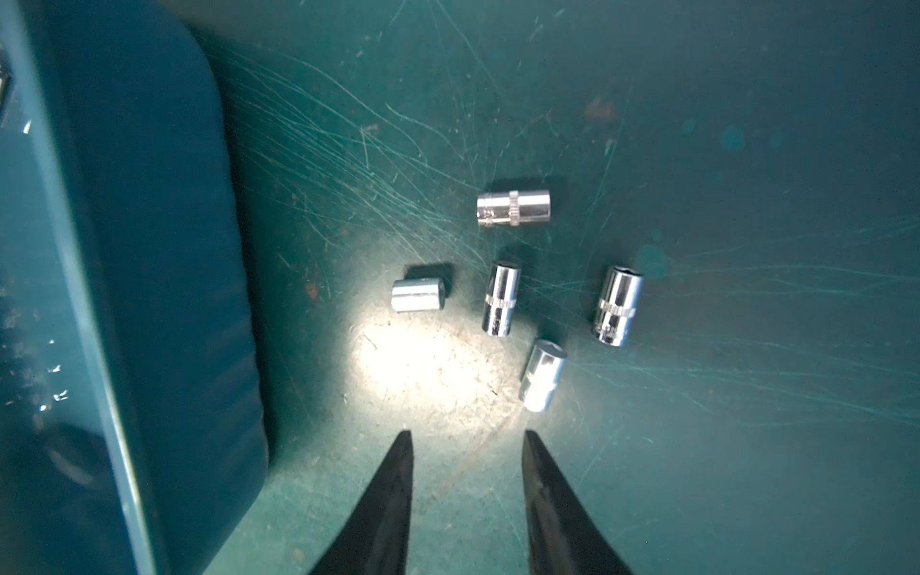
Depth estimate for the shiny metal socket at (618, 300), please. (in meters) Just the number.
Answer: 0.117
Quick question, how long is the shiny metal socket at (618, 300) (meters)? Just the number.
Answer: 0.027
